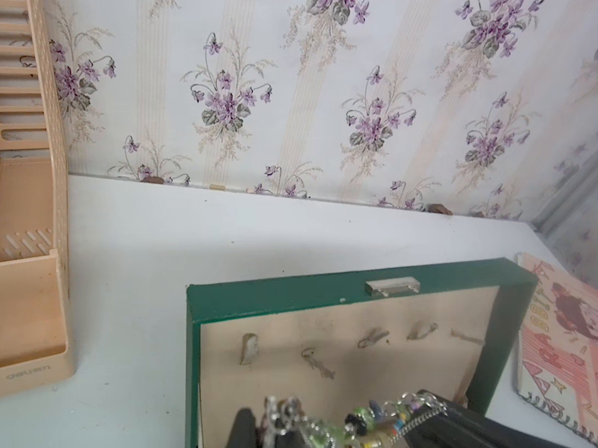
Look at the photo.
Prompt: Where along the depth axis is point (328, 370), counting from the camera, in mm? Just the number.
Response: 248

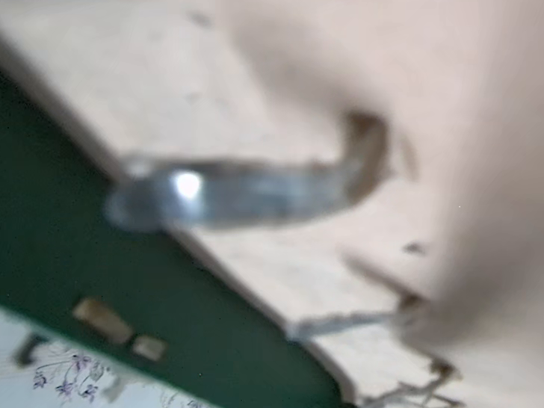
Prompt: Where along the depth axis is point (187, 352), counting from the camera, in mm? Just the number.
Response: 111

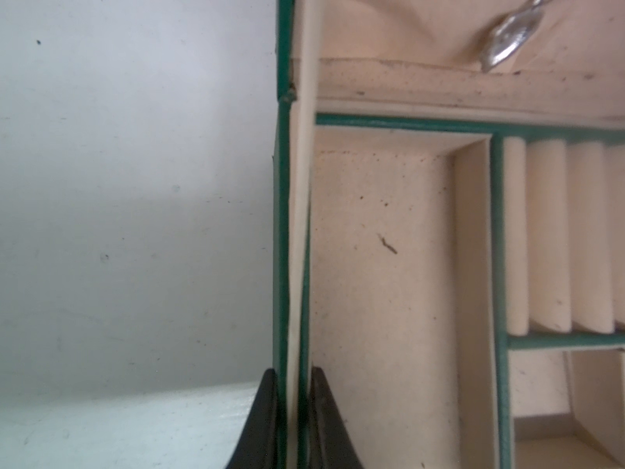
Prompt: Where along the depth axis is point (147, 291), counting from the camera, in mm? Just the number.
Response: 123

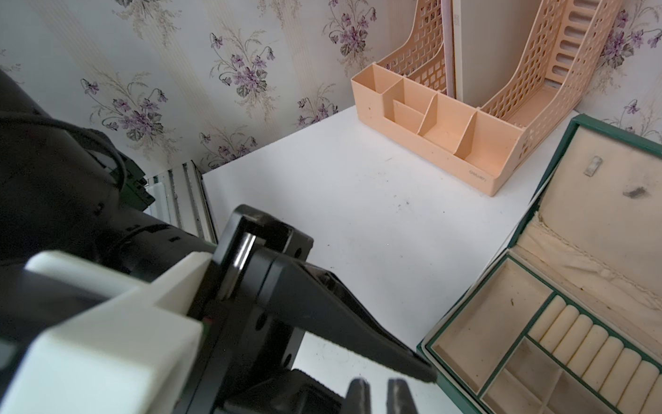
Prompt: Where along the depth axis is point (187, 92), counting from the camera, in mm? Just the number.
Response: 634

